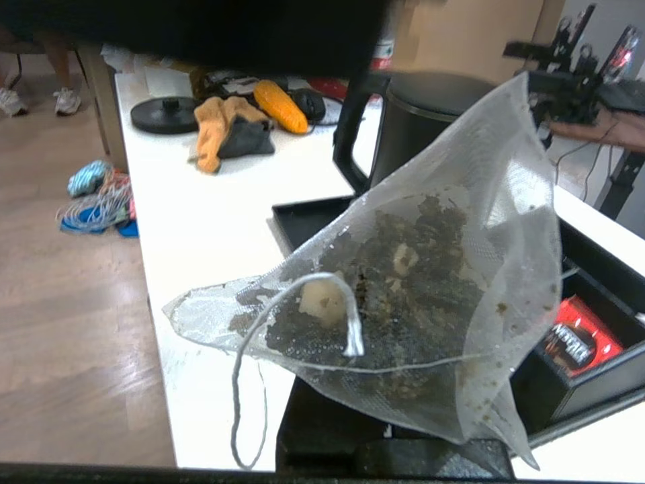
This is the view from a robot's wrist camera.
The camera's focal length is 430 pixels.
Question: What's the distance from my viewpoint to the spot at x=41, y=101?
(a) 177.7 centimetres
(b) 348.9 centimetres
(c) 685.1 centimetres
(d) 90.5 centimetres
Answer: b

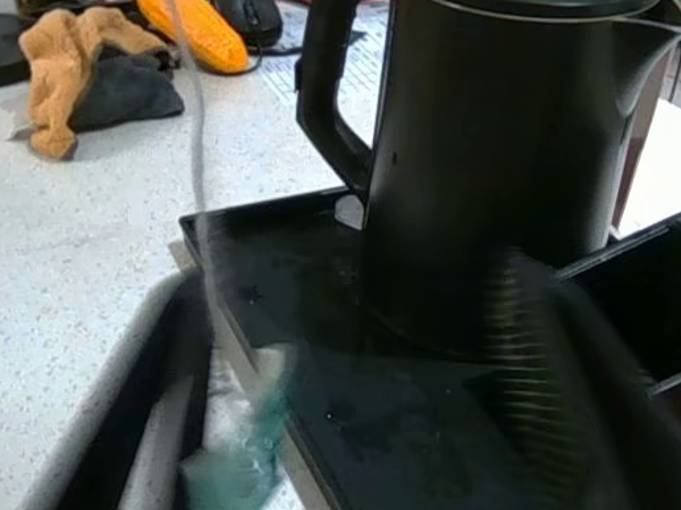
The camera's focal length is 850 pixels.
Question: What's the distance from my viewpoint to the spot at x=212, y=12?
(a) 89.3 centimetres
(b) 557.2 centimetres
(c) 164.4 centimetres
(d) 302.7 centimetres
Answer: a

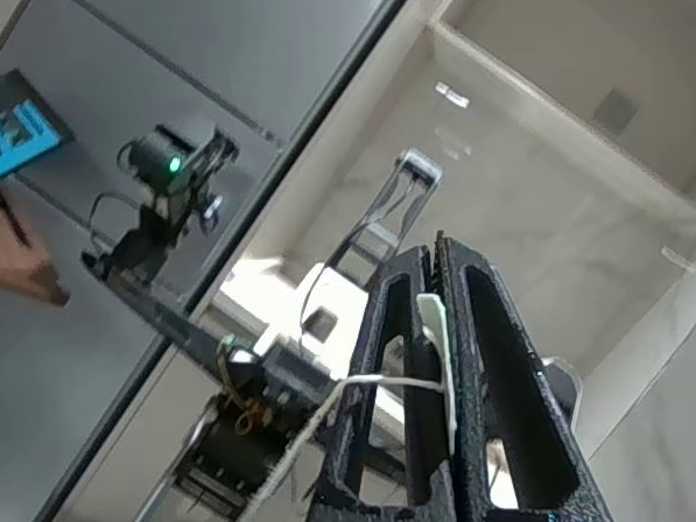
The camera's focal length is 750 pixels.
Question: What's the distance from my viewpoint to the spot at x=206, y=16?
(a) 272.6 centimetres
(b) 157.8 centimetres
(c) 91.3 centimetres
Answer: b

